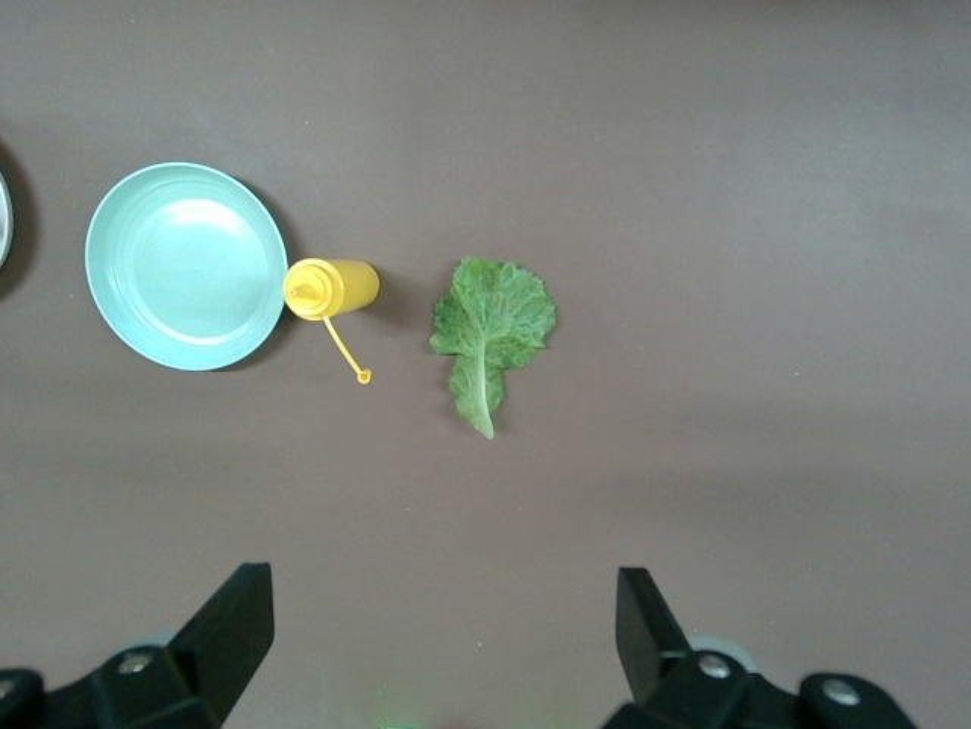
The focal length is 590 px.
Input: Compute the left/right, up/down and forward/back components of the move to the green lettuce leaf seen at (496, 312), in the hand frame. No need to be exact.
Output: right by 1 inch, up by 3 inches and forward by 17 inches
